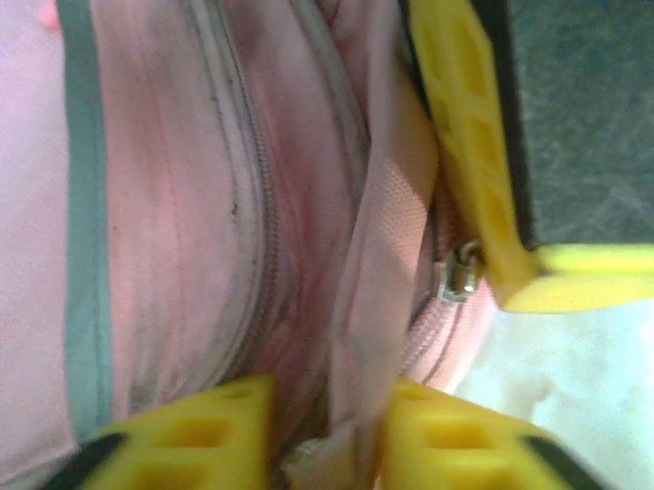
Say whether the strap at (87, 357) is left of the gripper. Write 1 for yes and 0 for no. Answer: 1
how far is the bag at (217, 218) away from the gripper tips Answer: ~0.050 meters
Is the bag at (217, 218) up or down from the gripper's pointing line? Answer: up
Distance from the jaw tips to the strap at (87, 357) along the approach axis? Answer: ~0.020 meters
